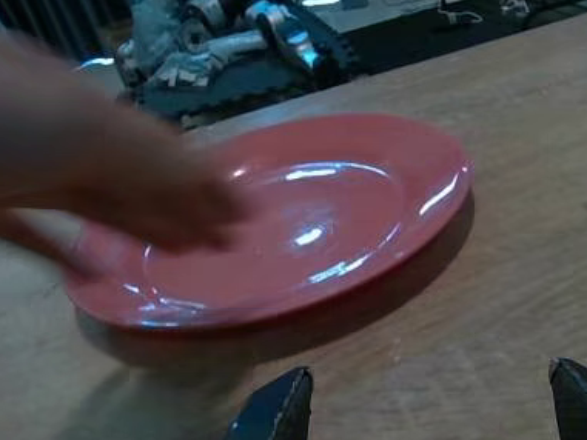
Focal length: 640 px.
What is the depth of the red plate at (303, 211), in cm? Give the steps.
Actual size ≈ 20.7 cm
Endpoints: (67, 290), (468, 157)
Size in the image = √((468 − 67)² + (290 − 157)²) = 422 px
Depth = focal length × actual size / size in the image = 640 × 20.7 / 422 = 31.4 cm
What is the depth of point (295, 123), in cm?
41.6
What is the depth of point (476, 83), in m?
0.465
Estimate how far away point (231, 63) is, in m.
1.539
